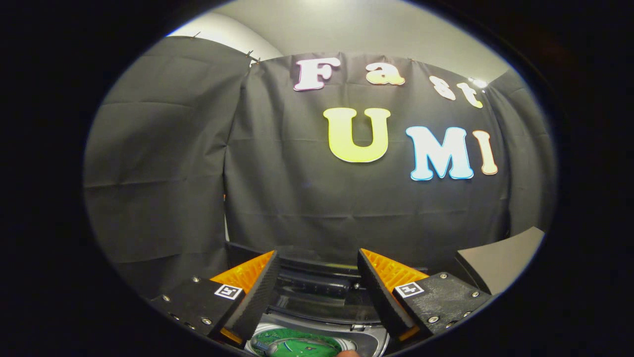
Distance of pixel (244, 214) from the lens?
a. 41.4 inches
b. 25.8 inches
b.

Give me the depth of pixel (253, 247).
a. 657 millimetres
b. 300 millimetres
a.

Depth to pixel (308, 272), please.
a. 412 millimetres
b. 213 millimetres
b.

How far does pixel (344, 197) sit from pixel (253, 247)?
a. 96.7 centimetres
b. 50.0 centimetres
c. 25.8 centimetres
b.

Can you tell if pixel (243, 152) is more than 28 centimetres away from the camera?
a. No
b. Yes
b.

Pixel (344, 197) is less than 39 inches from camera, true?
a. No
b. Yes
b.

